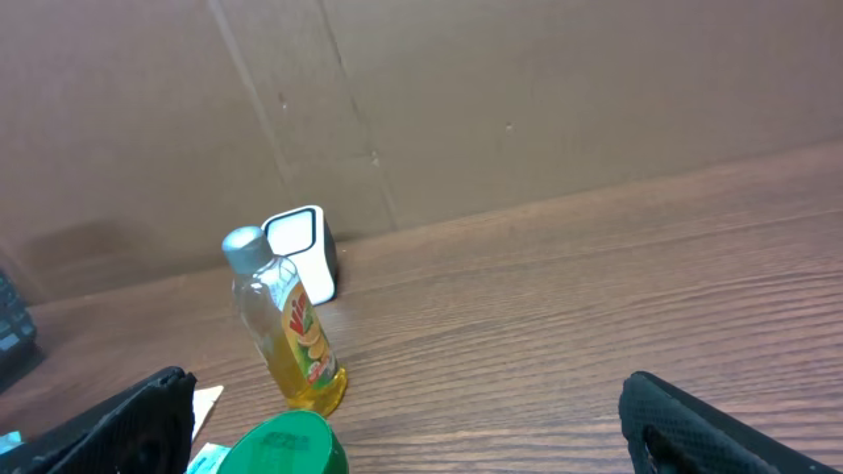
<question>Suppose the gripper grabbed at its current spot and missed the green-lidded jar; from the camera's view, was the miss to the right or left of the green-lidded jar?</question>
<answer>right</answer>
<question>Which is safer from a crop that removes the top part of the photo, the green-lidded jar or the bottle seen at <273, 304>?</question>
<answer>the green-lidded jar</answer>
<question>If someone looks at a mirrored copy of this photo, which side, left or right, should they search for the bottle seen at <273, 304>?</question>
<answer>right</answer>
